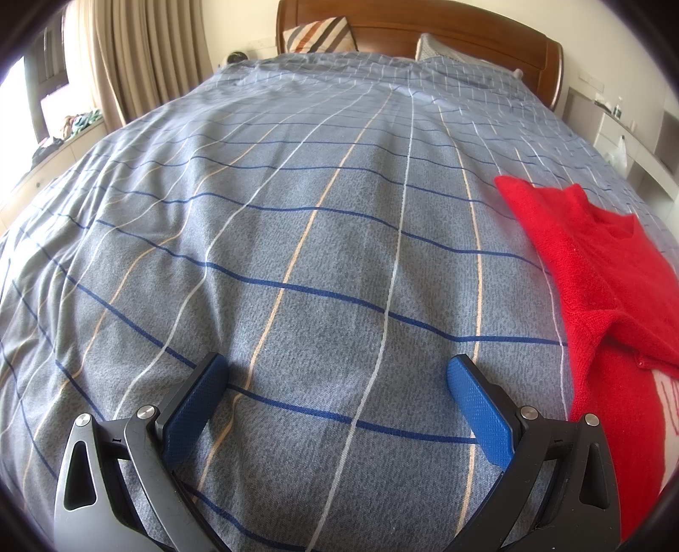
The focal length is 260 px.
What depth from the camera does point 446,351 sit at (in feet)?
0.304

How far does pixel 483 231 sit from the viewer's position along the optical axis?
0.139m

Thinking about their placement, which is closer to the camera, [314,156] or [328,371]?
[328,371]

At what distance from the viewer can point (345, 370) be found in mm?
86

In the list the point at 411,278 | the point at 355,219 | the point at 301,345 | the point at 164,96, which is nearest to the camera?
the point at 301,345

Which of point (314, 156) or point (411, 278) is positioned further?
point (314, 156)

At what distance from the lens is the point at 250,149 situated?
8.25 inches

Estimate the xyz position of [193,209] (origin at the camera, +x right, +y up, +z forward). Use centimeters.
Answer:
(-9.7, 4.9, 15.4)

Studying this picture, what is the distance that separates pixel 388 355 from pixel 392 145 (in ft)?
0.633

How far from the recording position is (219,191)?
16.3 cm

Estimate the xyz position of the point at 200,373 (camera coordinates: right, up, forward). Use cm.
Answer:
(-4.6, -3.0, 7.5)

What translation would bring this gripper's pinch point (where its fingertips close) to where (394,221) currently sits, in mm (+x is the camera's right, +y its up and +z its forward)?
(32, 69, 10)

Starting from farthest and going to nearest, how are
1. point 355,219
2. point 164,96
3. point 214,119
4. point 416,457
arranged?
1. point 164,96
2. point 214,119
3. point 355,219
4. point 416,457

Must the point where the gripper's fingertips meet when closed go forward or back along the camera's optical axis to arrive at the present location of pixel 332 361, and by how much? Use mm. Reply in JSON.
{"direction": "back", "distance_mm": 42}

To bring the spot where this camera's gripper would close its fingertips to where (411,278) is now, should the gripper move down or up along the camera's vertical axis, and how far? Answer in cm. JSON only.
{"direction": "up", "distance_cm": 3.7}

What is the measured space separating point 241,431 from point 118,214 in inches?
7.69

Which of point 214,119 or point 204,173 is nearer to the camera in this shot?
point 204,173

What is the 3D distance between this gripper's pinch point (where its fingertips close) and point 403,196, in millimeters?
102

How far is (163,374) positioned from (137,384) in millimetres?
15

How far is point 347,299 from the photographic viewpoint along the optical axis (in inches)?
4.23

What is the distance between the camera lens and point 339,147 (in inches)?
7.90

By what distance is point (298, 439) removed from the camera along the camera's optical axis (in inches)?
2.71

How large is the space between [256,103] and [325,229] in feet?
1.126

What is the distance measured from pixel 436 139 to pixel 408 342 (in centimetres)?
23.9

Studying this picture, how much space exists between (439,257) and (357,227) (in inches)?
1.78

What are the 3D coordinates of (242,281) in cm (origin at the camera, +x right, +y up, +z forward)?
(-4.2, 0.0, 11.2)

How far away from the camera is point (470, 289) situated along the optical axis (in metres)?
0.112
